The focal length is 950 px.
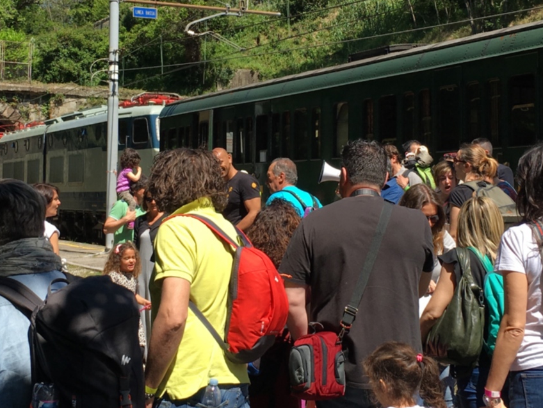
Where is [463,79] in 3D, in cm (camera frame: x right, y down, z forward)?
(302, -196, 1490)

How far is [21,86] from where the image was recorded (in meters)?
48.4

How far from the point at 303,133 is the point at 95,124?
36.5ft

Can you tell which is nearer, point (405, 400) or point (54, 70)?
point (405, 400)

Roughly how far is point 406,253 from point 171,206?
3.52 ft

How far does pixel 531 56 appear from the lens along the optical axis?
13595 millimetres

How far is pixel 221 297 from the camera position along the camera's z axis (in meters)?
3.82

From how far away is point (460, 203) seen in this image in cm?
603

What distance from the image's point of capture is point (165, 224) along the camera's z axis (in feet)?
12.3

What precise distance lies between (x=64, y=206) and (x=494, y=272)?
2781 centimetres

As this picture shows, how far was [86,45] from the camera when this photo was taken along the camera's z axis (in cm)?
6427

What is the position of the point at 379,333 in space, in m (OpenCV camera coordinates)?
(0.46, 0.55, 4.15)

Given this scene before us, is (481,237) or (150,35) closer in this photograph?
(481,237)

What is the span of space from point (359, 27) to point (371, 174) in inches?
1639

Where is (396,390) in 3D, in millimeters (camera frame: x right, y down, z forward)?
(496, 733, 3861)

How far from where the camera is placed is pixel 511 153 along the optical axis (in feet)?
45.5

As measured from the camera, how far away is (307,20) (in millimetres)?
55682

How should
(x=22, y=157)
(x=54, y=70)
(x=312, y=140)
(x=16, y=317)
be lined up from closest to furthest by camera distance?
1. (x=16, y=317)
2. (x=312, y=140)
3. (x=22, y=157)
4. (x=54, y=70)

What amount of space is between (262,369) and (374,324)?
2.67 ft

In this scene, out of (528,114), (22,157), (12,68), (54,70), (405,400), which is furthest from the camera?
(54,70)

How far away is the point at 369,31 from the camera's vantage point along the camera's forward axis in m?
43.3

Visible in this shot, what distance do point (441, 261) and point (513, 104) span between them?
9.63 m

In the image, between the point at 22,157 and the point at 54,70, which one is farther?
the point at 54,70
